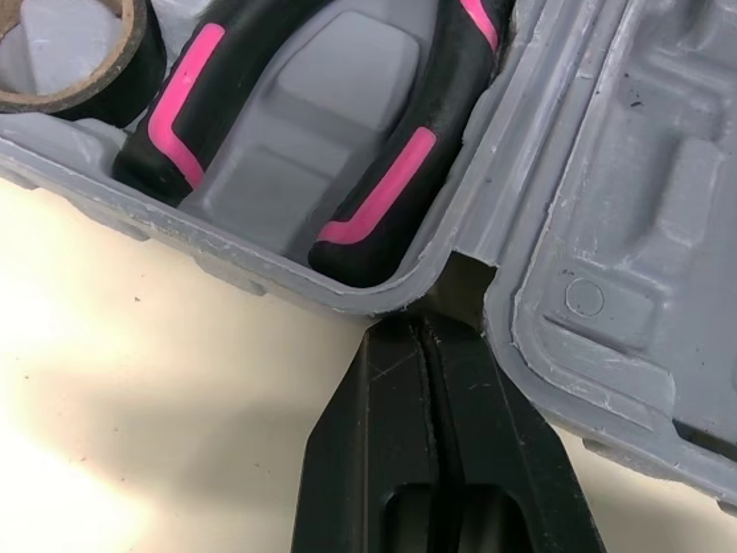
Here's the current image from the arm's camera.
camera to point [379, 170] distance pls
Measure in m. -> Looks like 0.091 m.
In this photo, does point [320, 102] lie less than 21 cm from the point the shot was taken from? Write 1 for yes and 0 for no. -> 1
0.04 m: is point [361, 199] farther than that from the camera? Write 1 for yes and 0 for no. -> 1
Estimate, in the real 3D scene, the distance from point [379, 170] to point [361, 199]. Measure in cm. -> I get 0.6 cm.
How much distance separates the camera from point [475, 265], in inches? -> The depth is 3.3 in.
